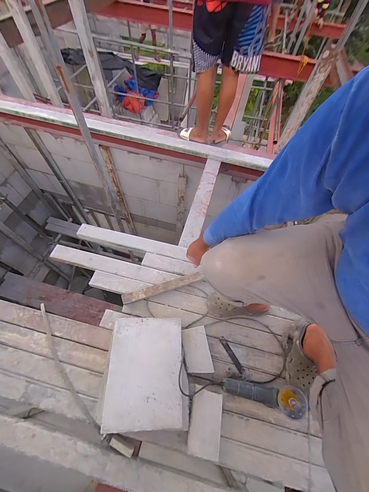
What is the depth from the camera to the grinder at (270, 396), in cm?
78.1
